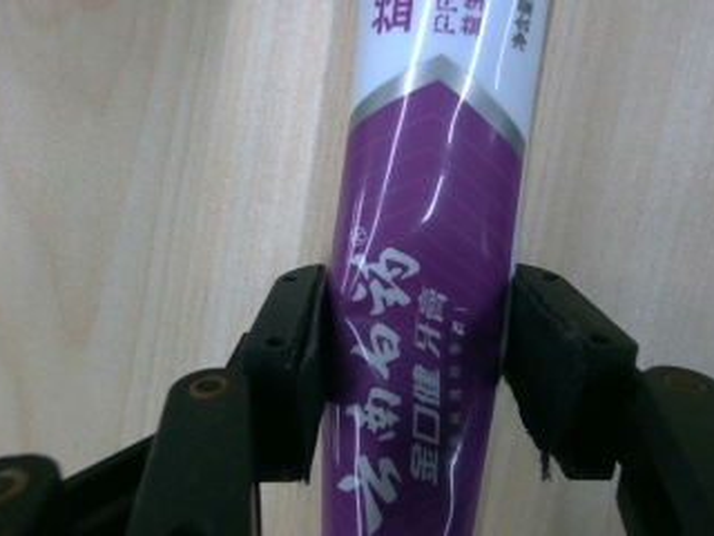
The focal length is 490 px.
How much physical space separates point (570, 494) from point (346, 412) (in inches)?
2.85

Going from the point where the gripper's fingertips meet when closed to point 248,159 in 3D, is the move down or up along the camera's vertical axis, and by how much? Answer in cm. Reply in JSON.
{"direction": "up", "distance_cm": 3.3}

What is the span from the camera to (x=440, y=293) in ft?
0.253

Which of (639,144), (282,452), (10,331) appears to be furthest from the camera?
(10,331)

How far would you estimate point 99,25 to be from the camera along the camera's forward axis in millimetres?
114

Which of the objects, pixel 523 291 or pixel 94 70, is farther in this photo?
pixel 94 70

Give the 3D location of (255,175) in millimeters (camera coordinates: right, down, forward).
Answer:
(-24, -22, 114)

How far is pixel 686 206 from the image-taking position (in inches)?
4.12

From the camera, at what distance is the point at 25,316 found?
0.413 ft

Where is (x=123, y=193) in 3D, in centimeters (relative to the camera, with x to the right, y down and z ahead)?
(-5.6, -1.8, 11.8)

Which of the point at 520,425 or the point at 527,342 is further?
the point at 520,425

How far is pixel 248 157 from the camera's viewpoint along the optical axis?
0.114 m

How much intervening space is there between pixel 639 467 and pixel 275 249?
8.4 cm

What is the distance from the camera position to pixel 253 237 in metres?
0.116

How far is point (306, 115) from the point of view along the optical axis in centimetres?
11.1

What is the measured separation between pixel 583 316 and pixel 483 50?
44mm

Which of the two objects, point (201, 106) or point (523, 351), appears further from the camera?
point (201, 106)

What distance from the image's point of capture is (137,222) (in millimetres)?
119

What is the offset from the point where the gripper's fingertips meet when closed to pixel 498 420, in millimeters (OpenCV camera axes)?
(20, 30, 3)

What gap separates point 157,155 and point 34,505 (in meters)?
0.085

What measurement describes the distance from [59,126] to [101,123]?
11 millimetres

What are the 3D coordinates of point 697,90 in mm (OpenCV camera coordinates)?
(74, -38, 101)

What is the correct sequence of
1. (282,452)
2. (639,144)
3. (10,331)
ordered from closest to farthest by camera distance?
(282,452) < (639,144) < (10,331)

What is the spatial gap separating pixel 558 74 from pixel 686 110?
2.9 cm

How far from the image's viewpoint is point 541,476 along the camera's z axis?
0.379 feet

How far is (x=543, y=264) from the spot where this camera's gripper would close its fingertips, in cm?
3.0

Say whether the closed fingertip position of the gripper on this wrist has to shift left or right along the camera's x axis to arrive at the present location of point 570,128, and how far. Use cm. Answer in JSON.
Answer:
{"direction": "right", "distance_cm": 3.3}
